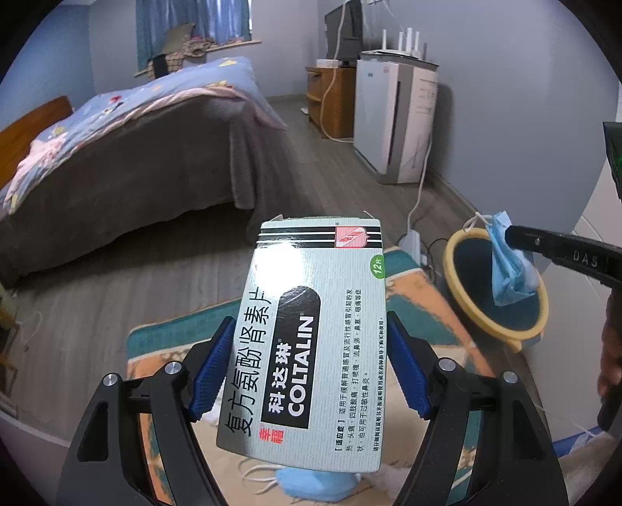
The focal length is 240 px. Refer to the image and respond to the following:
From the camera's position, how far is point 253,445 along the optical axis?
70 millimetres

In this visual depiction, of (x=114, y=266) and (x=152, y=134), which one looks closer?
(x=152, y=134)

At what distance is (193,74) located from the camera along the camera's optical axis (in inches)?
21.13

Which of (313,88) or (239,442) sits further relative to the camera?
(313,88)

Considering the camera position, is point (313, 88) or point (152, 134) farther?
point (313, 88)

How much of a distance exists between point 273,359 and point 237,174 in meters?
0.597

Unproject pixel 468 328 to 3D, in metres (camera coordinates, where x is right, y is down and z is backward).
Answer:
(0.255, 0.116, -0.315)

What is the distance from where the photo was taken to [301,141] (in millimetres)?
1419

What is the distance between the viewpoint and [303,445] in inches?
2.75

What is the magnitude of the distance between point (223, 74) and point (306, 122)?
138.7 cm

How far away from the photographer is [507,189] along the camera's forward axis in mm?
600

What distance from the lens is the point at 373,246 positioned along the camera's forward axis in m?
0.119

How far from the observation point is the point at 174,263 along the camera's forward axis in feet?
2.358

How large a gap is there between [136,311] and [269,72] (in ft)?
9.654

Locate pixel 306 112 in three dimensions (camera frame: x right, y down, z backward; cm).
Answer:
(-4.3, -135.9, -196.6)

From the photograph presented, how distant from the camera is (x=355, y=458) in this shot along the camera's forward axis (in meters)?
0.064

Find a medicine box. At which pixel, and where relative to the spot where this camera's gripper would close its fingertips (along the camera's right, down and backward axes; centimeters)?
(307, 335), offset (-0.1, -0.2, 3.3)

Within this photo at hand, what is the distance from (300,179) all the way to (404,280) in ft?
2.701
